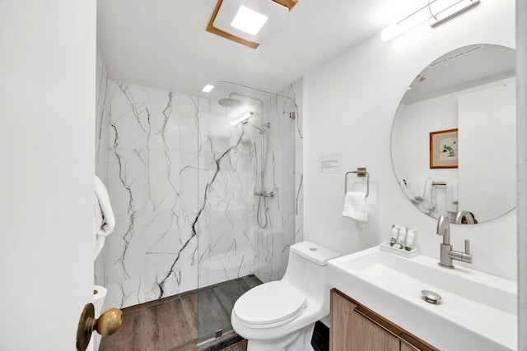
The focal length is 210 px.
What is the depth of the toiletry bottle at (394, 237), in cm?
131.1
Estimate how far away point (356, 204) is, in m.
1.48
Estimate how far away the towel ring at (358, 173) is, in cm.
152.5
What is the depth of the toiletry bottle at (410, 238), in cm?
125.1
